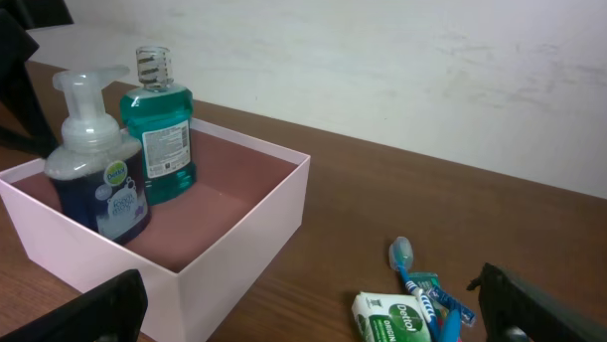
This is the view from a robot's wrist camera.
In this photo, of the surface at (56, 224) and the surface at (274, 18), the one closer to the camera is the surface at (56, 224).
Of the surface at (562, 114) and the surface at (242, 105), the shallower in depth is the surface at (562, 114).
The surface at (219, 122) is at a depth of 61.5 cm.
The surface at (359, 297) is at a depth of 26.5 cm.
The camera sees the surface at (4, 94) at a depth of 24.2 cm.
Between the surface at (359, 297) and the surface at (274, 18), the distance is 50.2 cm.
